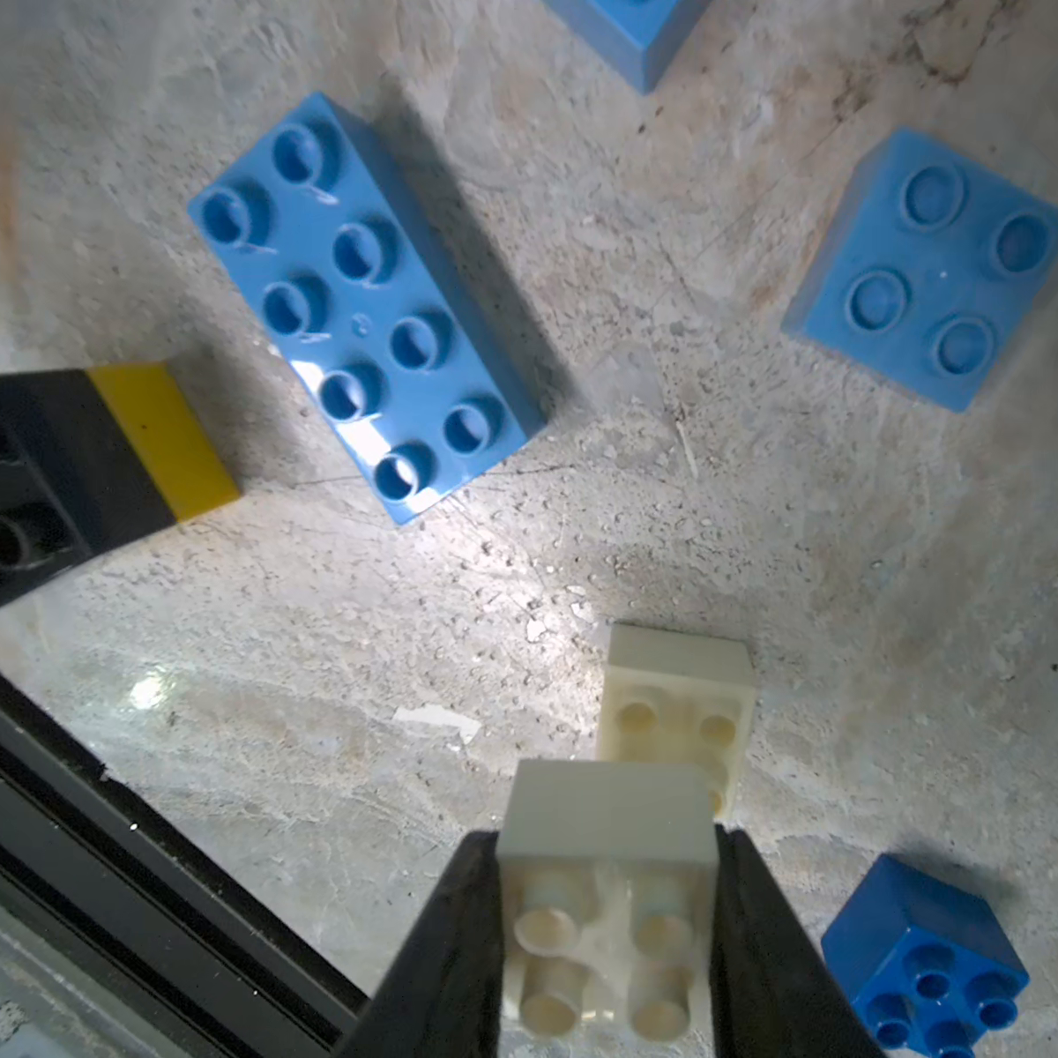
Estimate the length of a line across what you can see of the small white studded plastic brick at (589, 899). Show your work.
True size ≈ 2.8 cm
Edges: (502, 896), (713, 905)
Size in pixels = √((713 − 502)² + (905 − 896)²) = 211 px
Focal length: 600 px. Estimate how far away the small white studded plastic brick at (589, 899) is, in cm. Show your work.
Distance = focal length × true size / size in pixels = 600 × 2.8 / 211 = 8.0 cm
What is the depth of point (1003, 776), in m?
0.147
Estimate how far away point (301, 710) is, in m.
0.153
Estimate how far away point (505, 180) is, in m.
0.113
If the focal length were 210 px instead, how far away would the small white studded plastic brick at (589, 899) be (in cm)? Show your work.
Distance = focal length × true size / size in pixels = 210 × 2.8 / 211 = 2.8 cm
